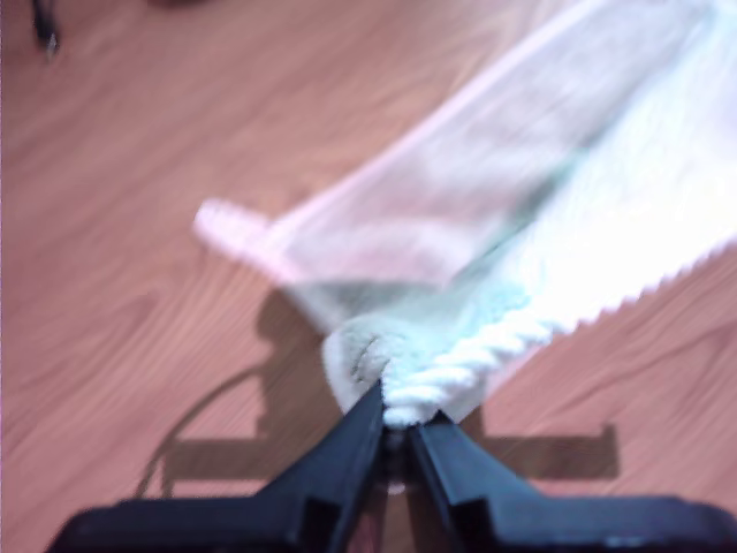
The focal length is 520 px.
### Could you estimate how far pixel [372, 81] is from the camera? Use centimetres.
28.6 cm

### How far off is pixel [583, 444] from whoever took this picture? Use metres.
0.215 m

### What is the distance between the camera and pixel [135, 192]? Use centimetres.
27.3 cm

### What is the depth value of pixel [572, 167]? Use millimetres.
257 mm

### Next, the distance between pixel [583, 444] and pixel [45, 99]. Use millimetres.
334 mm

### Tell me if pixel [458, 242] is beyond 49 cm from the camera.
no

